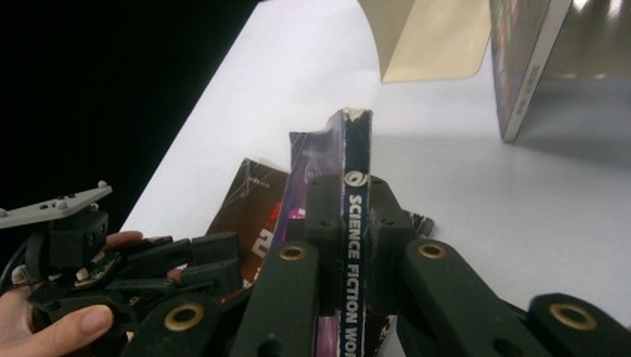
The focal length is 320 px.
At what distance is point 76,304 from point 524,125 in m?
0.309

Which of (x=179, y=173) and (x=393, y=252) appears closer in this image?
(x=393, y=252)

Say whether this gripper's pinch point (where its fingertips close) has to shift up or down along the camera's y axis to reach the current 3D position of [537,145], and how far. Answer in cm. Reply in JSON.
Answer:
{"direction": "up", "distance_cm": 2.8}

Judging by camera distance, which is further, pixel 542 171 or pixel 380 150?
pixel 380 150

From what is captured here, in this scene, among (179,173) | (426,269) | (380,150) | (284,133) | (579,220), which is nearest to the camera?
(426,269)

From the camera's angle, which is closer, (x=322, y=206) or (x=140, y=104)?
(x=322, y=206)

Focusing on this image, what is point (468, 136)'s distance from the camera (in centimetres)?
23.3

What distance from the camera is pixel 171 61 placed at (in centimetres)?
119.7

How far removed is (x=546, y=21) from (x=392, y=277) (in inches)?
5.12

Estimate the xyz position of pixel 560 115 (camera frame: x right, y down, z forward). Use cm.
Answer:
(15.6, -4.1, 20.5)

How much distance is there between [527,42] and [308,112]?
216 millimetres

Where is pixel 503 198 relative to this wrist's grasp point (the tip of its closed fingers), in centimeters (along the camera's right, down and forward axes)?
(10.8, 0.6, 8.8)

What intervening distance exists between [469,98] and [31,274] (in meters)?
0.322

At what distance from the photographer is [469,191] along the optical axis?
0.214 meters

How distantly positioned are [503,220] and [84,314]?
10.14 inches

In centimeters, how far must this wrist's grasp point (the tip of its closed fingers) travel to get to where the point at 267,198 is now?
20.4

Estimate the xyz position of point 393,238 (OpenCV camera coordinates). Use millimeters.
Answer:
(19, 14, 77)

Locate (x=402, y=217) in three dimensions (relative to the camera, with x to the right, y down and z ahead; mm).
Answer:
(22, 10, 81)

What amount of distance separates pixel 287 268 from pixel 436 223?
17.4cm

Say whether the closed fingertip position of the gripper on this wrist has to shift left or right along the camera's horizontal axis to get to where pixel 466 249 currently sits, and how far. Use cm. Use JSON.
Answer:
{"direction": "right", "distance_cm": 8.4}

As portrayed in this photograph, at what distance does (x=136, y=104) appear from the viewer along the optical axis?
1112 mm

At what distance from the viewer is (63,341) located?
0.187 metres

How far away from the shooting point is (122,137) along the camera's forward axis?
1.086m

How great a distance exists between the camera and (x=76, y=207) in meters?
0.204

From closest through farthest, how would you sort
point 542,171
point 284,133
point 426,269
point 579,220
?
point 426,269
point 579,220
point 542,171
point 284,133

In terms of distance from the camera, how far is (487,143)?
22.2cm

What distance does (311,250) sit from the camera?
7.2 centimetres
